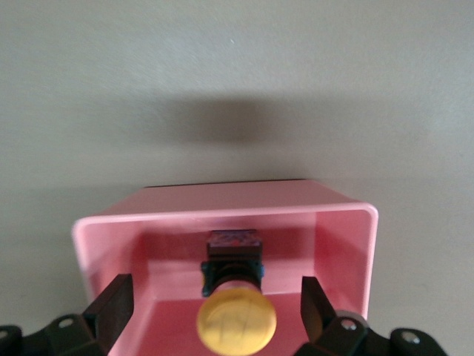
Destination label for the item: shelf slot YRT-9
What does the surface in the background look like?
A plain, smooth grey surface

How do I reposition the tool tip sideways and up or down so it's aimed at the pink box @ 223,204?
Adjust 0.2 centimetres right and 4.7 centimetres up.

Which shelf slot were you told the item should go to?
Shelf slot YRT-9

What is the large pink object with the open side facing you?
It is an open box or bin.

The gripper should point straight at the yellow button @ 235,318. How far must it move in each in-plane direction?
Go 0.9 centimetres right and 0.3 centimetres down.

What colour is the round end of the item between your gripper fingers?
The round end is yellow.

